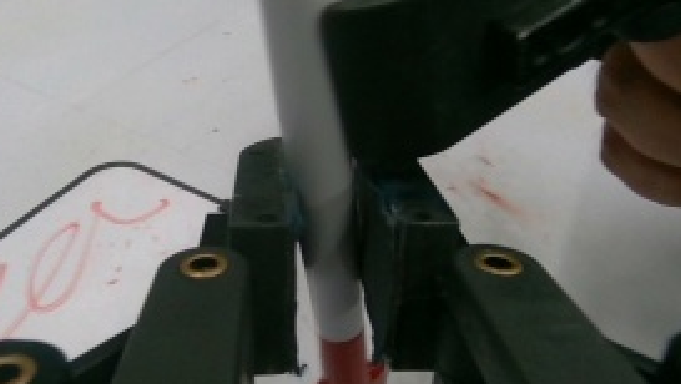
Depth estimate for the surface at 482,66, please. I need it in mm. 73 mm
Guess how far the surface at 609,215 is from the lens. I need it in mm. 302 mm
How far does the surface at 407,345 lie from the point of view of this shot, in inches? 3.3 in
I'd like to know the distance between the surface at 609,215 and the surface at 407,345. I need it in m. 0.256 m
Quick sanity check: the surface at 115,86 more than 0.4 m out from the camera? no
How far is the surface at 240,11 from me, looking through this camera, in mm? 428 mm
